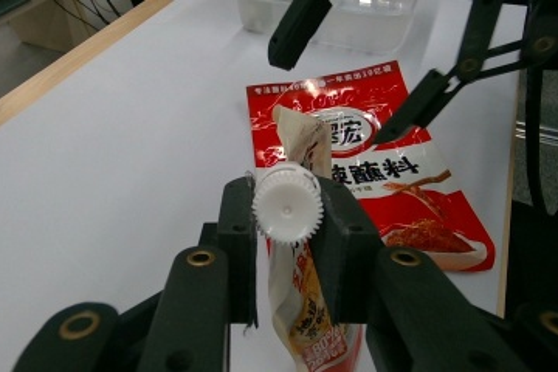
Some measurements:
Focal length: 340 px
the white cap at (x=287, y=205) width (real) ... 0.02 metres
